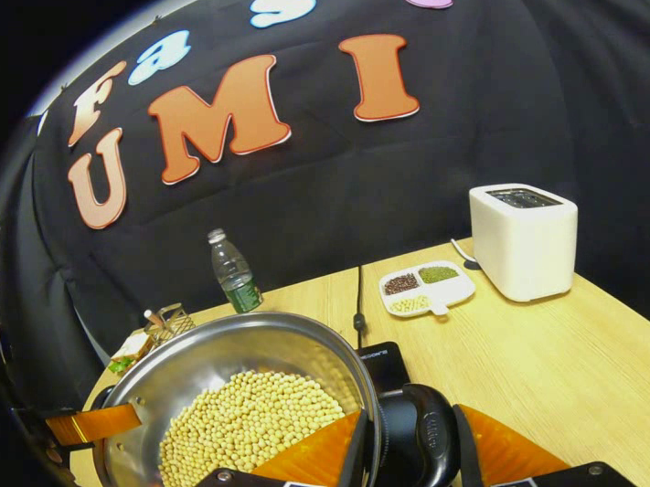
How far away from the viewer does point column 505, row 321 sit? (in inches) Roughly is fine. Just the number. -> 13
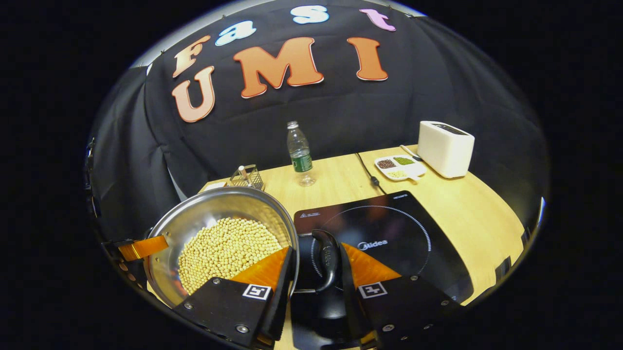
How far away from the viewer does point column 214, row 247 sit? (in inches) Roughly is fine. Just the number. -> 8
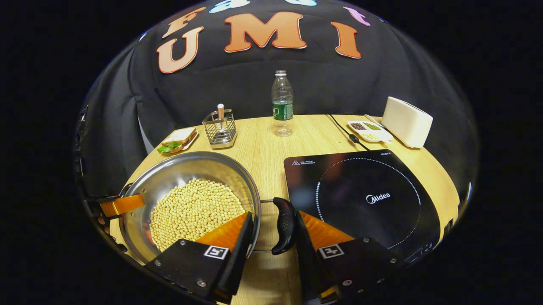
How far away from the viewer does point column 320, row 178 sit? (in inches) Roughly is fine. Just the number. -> 8
